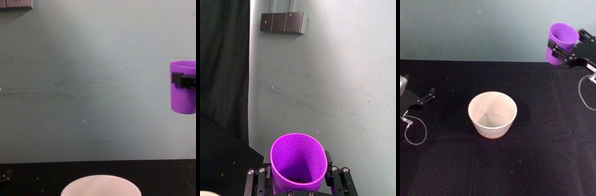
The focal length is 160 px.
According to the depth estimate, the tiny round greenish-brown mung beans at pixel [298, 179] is 169 millimetres from the camera.
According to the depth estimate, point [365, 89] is 642 millimetres from the camera.
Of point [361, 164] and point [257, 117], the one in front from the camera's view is point [361, 164].
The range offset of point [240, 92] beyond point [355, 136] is 234 millimetres.
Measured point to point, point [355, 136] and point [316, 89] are 264 millimetres apart.
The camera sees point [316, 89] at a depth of 757 millimetres.
